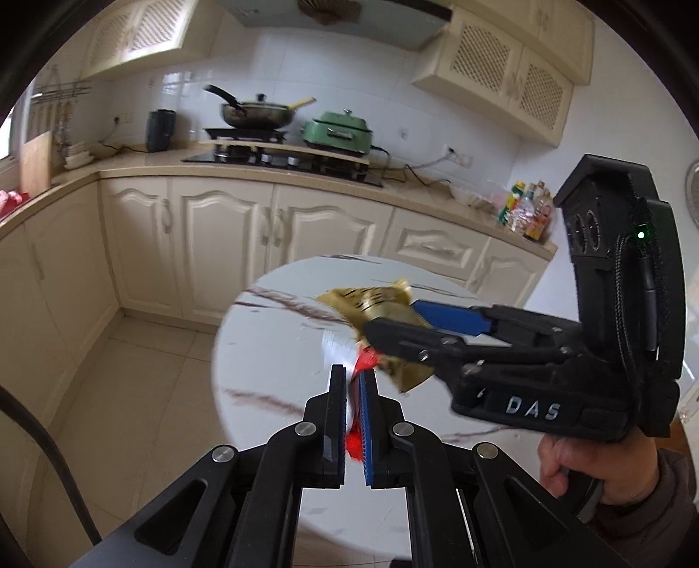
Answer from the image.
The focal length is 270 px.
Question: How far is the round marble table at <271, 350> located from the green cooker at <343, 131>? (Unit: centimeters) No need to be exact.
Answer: approx. 88 cm

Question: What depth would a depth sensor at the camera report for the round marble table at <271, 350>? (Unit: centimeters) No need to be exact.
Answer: approx. 38 cm

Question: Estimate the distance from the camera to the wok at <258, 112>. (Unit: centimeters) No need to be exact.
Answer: approx. 85 cm

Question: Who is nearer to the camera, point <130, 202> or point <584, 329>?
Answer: point <584, 329>

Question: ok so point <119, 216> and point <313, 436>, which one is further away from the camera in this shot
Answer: point <119, 216>

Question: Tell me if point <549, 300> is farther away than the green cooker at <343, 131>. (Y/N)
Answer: Y

